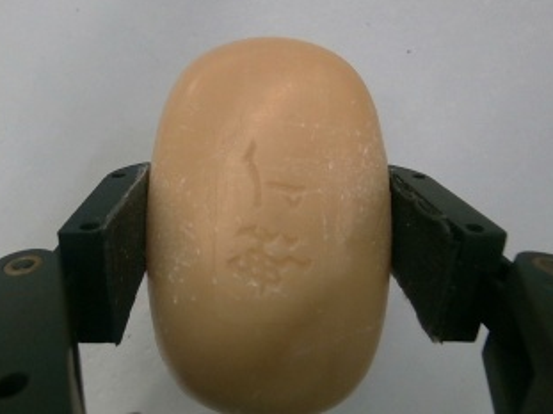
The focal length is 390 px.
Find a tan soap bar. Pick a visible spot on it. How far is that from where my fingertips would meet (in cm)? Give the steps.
Where the fingertips would meet: at (257, 184), depth ≈ 10.8 cm
Tan soap bar: at (269, 237), depth ≈ 8.2 cm
Ahead = object depth - fingertip depth = 8.2 - 10.8 = -2.6 cm
Right of the fingertips ≈ 0.1 cm
Down from the fingertips ≈ 1.2 cm
Straight-line distance = √(ahead² + right² + down²) = √((-2.6)² + 0.1² + 1.2²) = 2.9 cm
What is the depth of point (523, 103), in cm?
15.2
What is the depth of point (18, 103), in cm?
16.8
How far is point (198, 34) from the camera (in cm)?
16.8
